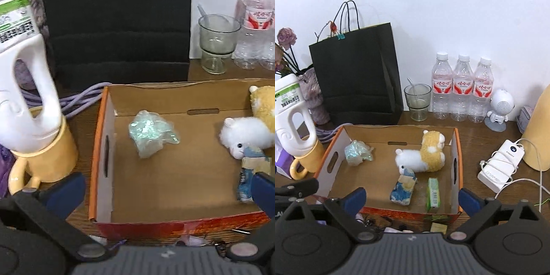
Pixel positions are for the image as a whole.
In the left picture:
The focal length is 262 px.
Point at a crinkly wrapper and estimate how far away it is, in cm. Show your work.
Position in the image: (151, 131)
Endpoints: (142, 110), (160, 150)
Span in pixels = √((160 - 142)² + (150 - 110)²) = 44 px
True span ≈ 6.4 cm
Depth = focal length · true span / span in pixels = 262 · 6.4 / 44 = 38.1 cm
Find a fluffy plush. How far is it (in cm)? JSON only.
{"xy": [258, 126], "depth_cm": 37.8}
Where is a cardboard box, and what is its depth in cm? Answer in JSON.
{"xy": [101, 156], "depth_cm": 32.5}
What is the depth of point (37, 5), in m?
0.40
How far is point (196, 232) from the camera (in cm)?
29.6
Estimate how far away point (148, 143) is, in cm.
36.7
